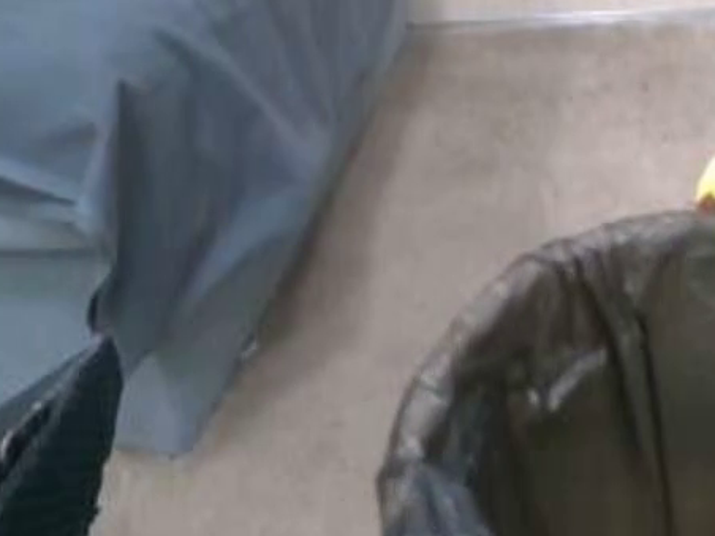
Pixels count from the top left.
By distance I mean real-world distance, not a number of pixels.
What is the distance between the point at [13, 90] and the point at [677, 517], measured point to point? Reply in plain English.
Somewhere around 45.7 cm.

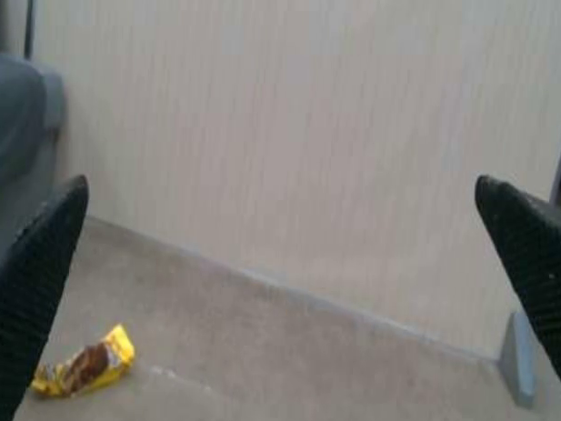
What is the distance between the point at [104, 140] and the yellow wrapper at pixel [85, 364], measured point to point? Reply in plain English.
Somewhere around 60.9 cm.

